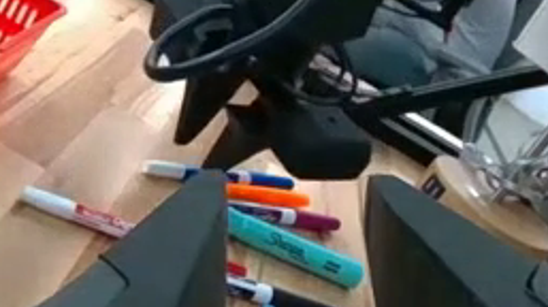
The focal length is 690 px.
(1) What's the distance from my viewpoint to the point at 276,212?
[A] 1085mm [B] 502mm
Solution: B
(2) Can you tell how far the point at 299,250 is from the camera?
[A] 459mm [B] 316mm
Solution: A
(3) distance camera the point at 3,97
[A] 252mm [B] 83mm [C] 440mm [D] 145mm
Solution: C
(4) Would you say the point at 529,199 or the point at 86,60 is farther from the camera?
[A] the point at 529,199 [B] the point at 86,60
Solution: A
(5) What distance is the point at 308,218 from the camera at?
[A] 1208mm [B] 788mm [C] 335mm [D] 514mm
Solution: D
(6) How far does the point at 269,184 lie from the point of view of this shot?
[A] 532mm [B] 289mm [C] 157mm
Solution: A
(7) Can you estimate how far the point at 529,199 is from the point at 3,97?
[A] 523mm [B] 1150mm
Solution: A
